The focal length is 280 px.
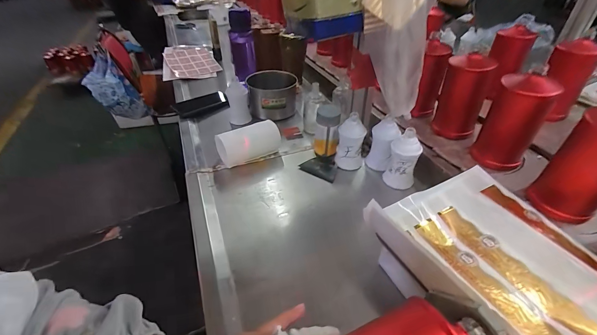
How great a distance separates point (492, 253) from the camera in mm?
378

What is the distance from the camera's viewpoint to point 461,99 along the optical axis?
23.84 inches

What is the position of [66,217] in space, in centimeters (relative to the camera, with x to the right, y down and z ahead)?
(-124.7, 27.1, 150.5)

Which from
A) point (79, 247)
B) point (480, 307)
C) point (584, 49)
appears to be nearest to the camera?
point (480, 307)

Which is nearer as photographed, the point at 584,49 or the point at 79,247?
the point at 584,49

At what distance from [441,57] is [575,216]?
38.7 centimetres

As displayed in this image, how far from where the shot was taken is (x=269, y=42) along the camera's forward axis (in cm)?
94.9

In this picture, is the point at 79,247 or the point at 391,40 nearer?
the point at 391,40

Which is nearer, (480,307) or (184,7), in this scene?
(480,307)

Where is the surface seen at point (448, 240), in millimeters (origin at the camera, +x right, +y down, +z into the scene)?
(208, 101, 388)

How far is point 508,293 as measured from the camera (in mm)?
334

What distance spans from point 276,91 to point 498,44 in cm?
57.5

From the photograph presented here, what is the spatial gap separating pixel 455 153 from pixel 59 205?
190.3 cm

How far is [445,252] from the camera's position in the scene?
37.6 centimetres

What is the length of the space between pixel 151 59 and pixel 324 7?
2352mm

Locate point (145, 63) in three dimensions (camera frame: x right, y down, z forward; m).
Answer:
(-1.260, -0.863, 2.304)

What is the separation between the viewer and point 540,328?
30.0 centimetres

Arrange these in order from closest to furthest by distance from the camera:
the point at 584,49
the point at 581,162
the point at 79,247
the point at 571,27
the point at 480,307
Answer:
the point at 480,307 < the point at 581,162 < the point at 584,49 < the point at 571,27 < the point at 79,247

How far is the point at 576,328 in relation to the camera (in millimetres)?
300

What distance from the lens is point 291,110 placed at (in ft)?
2.526

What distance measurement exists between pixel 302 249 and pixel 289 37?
723 millimetres

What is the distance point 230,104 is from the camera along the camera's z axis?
75.7 cm

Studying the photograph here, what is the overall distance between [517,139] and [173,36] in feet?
7.104
